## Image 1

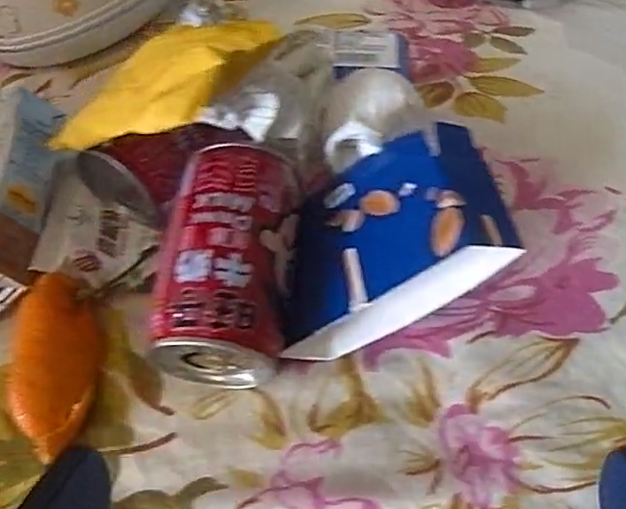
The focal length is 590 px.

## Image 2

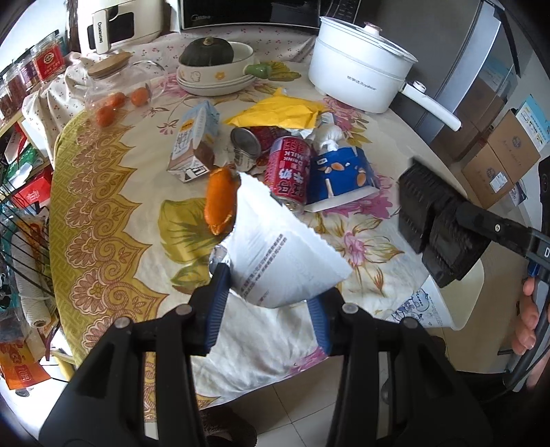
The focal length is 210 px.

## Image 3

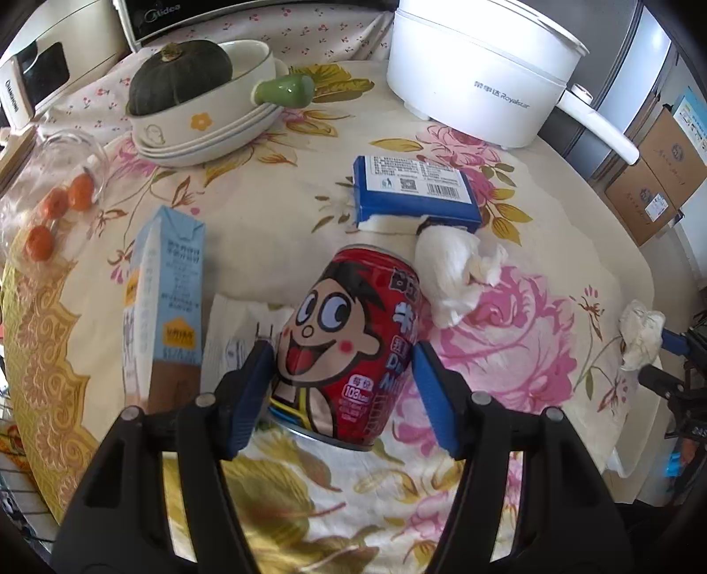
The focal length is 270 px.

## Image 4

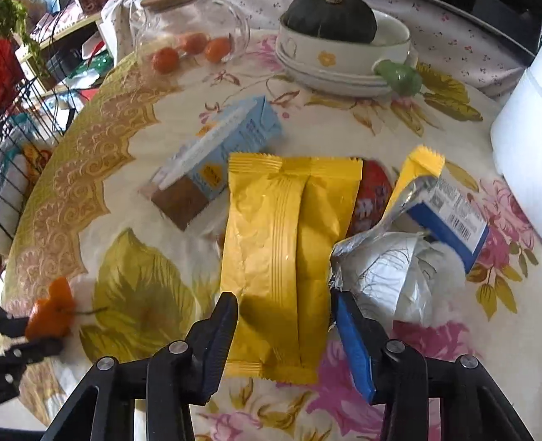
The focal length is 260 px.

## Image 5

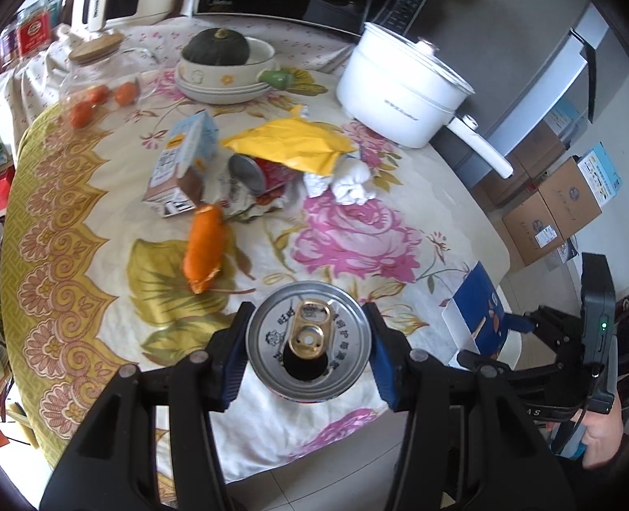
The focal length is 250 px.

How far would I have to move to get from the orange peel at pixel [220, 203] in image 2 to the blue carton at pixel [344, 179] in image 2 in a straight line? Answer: roughly 5.7 in
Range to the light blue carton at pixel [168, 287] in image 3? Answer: roughly 4.7 in
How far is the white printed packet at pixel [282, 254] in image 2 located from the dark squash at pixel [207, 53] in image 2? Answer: roughly 14.9 in
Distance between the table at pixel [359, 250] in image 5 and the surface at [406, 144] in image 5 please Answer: roughly 10.3 in
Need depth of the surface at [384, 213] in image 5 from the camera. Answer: roughly 12.4 in
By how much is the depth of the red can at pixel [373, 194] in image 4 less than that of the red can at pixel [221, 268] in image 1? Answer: 2.1 in
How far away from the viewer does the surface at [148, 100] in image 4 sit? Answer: roughly 10.9 in
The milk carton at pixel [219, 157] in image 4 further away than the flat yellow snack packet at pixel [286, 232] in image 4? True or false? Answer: true
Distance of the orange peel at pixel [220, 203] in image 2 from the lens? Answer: roughly 8.7 in
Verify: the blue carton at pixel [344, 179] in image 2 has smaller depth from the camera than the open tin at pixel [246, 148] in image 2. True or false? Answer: true
